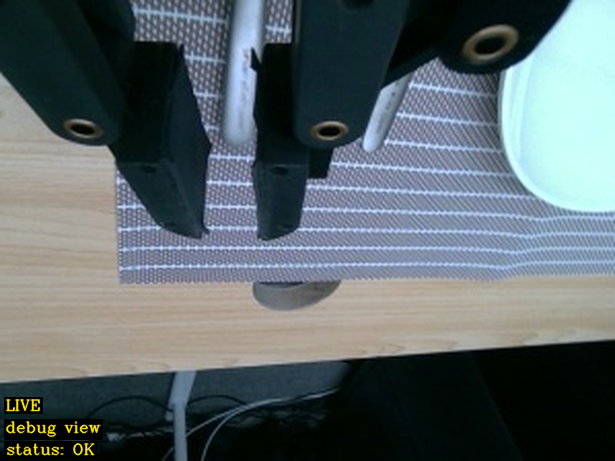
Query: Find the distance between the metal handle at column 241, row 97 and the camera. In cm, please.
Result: about 15.7 centimeters
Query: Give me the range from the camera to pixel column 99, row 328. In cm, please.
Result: about 23.0 centimeters
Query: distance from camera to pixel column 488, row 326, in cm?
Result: about 33.9 centimeters
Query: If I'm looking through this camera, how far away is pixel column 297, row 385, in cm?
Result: about 175.5 centimeters
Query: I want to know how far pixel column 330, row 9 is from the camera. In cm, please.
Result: about 4.8 centimeters
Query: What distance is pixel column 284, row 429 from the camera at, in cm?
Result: about 189.8 centimeters
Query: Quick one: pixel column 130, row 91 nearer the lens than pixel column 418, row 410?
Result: yep
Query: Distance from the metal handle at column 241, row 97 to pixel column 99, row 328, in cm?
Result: about 15.1 centimeters
